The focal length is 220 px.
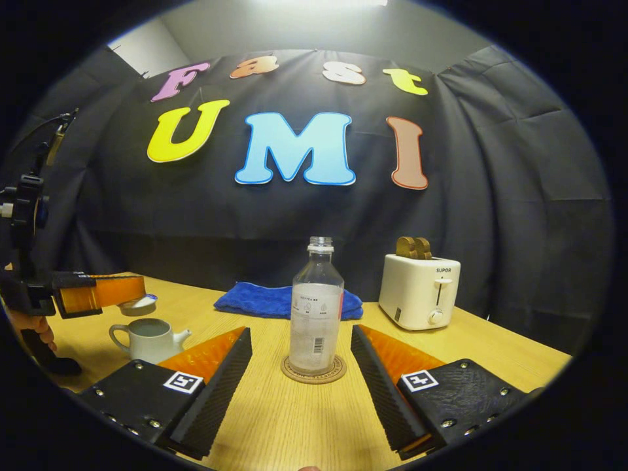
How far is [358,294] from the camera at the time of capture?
559mm

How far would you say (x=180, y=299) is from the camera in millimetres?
437

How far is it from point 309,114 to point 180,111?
55.5cm

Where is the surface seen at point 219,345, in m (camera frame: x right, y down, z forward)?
(-0.059, 0.080, 0.105)

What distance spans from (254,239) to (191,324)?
0.318 metres

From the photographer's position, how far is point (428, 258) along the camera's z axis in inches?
15.10

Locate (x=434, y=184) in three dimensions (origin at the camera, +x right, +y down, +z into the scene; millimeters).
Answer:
(379, -182, 560)

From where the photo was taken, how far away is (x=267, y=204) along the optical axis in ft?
1.853

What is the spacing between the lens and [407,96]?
582mm

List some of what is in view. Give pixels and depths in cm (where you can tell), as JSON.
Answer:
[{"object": "clear water bottle", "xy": [316, 306]}, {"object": "open white teapot", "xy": [150, 339]}, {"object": "round coaster", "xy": [316, 379], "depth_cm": 19.1}, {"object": "blue cloth", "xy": [246, 299], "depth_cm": 43.4}, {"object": "wooden bench", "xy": [286, 418]}, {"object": "lid", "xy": [138, 304]}]

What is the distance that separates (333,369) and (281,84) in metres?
0.964

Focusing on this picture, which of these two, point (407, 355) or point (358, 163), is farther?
point (358, 163)

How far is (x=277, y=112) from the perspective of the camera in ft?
1.915

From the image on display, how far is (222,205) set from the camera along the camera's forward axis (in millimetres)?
569

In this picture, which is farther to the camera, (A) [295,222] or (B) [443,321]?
(A) [295,222]

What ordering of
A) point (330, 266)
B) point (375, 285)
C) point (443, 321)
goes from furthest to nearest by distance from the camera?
point (375, 285) > point (443, 321) > point (330, 266)

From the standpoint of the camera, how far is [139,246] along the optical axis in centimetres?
52.8

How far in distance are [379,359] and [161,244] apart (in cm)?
73.1
